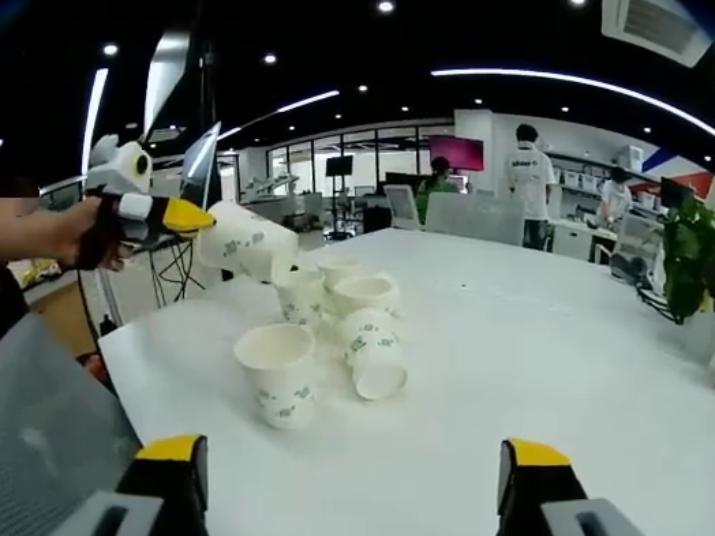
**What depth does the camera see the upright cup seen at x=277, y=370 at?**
~20.4 centimeters

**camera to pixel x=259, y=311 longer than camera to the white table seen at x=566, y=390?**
yep

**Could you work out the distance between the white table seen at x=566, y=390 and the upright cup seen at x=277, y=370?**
~32.9 centimeters

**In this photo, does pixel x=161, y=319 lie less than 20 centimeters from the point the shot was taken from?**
nope

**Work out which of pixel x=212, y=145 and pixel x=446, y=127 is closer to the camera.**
pixel x=212, y=145

